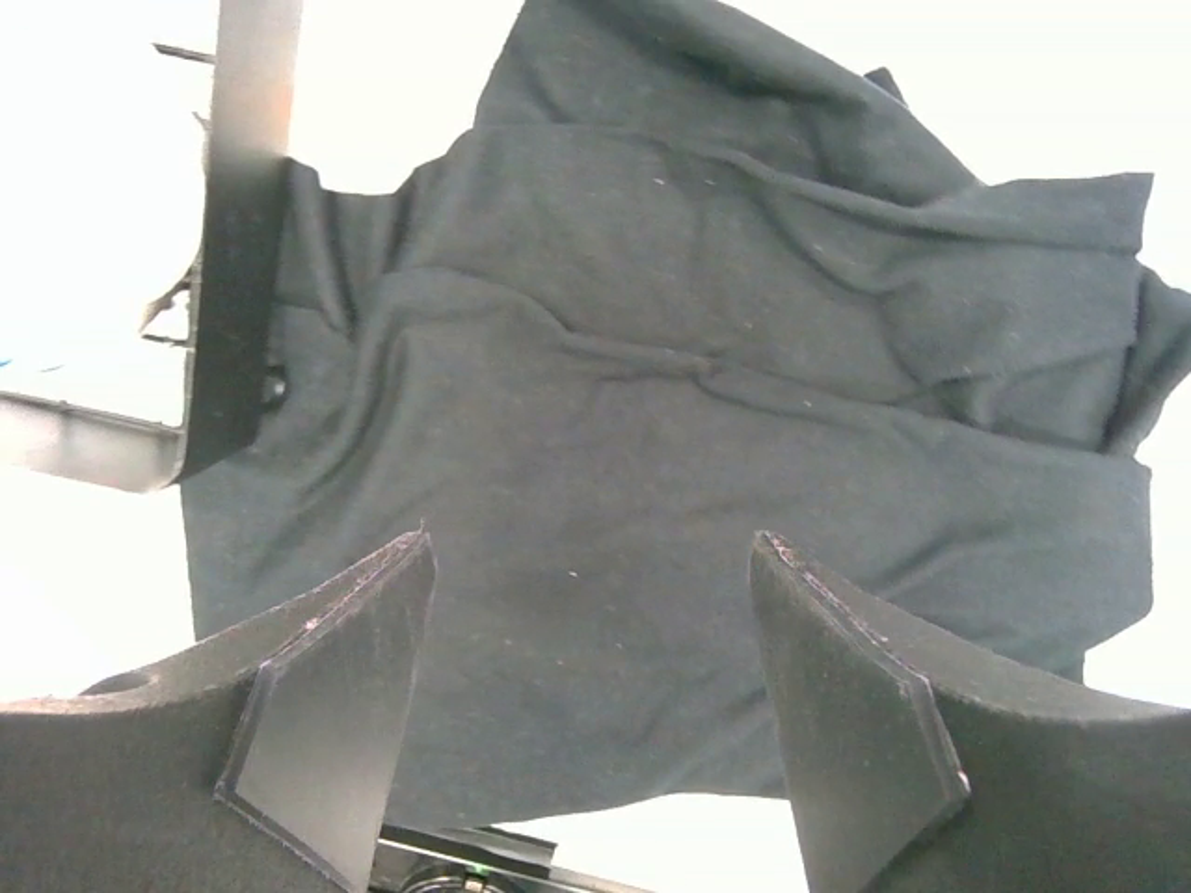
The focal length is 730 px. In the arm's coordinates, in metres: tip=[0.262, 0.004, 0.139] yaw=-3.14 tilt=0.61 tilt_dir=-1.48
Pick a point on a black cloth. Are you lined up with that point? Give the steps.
Black cloth: at (696, 302)
Where the gripper would land if lowered straight down: (615, 422)
Gap right in the image ≈ 0.027 m
Gap up in the image ≈ 0.042 m
Image right, in the arm's axes = (cos(yaw), sin(yaw)) = (cos(-3.14), sin(-3.14)) = (-1.000, -0.002)
Image up, in the arm's axes = (-sin(yaw), cos(yaw)) = (0.002, -1.000)
Move = gap right * image right + gap up * image up = 0.027 * (-1.000, -0.002) + 0.042 * (0.002, -1.000) = (-0.027, -0.042) m
New position = tip + move = (0.262, 0.004) + (-0.027, -0.042) = (0.235, -0.038) m
Length of the move = sqrt((-0.027)^2 + (-0.042)^2) = 0.050 m
Lined up (within 0.02 m)? 0.050 >= 0.02, so no
